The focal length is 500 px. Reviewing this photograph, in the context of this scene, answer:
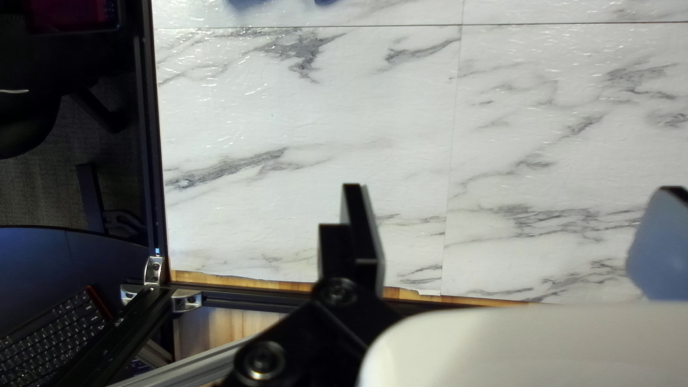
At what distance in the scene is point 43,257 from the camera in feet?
2.583

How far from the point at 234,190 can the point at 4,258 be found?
541 millimetres

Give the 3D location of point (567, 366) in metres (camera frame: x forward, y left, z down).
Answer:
(0.073, -0.031, 0.024)

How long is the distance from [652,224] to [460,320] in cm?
9.9

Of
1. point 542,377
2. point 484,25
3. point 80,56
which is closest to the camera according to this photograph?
point 542,377

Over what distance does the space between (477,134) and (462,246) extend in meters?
0.117

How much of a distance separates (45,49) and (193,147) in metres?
0.557

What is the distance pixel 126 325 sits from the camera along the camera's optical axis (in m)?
0.473

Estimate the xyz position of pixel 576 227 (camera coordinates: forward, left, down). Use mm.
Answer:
(516, -228, 34)

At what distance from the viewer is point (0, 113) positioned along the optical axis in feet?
2.918

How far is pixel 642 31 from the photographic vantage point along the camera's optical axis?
0.468m

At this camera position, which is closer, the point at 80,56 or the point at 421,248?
the point at 421,248

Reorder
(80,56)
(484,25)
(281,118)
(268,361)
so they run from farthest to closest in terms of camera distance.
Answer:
(80,56), (281,118), (484,25), (268,361)

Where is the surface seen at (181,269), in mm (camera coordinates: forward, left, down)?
(561, 189, 89)

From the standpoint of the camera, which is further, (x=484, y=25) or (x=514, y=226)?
(x=514, y=226)

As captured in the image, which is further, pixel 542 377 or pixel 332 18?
pixel 332 18

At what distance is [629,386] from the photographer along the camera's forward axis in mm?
71

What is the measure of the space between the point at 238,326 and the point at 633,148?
0.450 meters

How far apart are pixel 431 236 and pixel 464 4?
22.8cm

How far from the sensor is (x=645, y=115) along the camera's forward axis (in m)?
0.486

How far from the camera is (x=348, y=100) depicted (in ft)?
1.641

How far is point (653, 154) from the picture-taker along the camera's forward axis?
494 millimetres

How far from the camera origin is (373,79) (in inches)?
19.43
